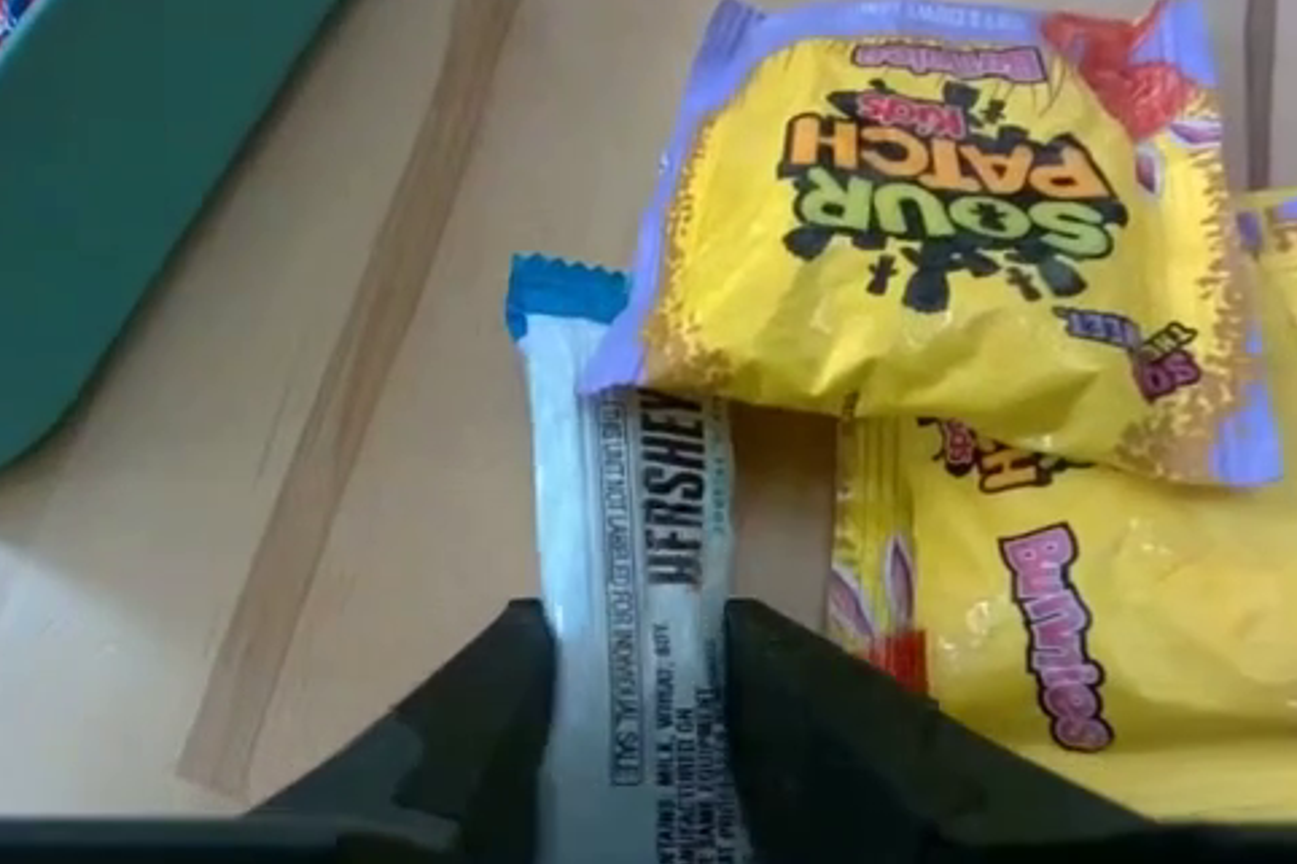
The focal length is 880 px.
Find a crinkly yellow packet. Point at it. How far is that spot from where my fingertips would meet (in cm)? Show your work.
Where the fingertips would meet: pixel (640, 636), depth ≈ 11.0 cm
Crinkly yellow packet: pixel (937, 246), depth ≈ 9.7 cm
Forward = object depth - fingertip depth = 9.7 - 11.0 = -1.3 cm
Right of the fingertips ≈ 3.2 cm
Down from the fingertips ≈ -4.6 cm
Total distance = √(forward² + right² + down²) = √((-1.3)² + 3.2² + (-4.6)²) = 5.8 cm
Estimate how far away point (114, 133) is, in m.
0.133
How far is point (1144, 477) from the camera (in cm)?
9.1
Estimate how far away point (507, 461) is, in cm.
13.1
